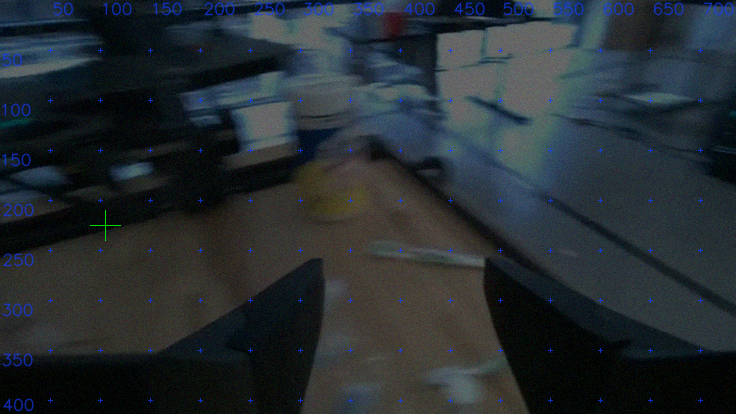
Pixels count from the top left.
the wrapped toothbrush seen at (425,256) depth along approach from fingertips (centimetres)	37.5
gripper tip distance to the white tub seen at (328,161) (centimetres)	45.0
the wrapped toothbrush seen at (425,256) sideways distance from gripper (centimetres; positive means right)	6.0
